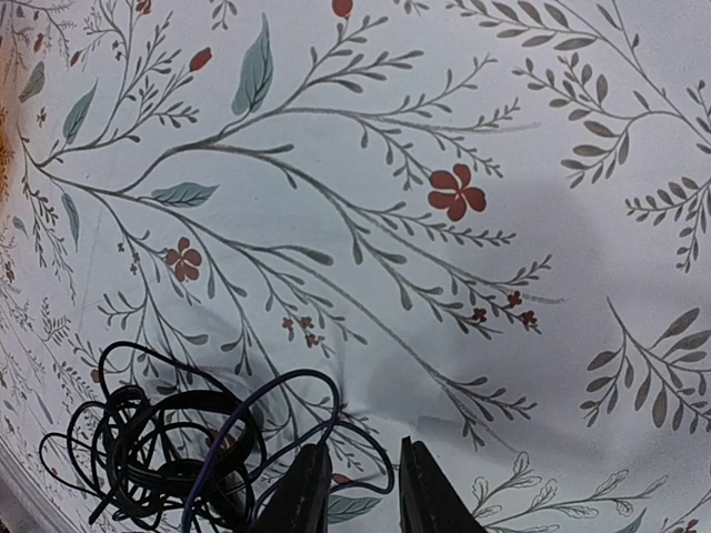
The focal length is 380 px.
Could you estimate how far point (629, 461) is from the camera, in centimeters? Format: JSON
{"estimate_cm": 9}
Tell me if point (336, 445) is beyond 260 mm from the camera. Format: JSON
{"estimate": false}
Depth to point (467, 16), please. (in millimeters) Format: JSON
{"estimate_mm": 83}
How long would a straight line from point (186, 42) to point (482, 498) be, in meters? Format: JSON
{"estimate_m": 0.19}
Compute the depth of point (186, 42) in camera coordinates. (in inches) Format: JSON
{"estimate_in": 4}
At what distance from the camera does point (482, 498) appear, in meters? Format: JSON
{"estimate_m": 0.11}
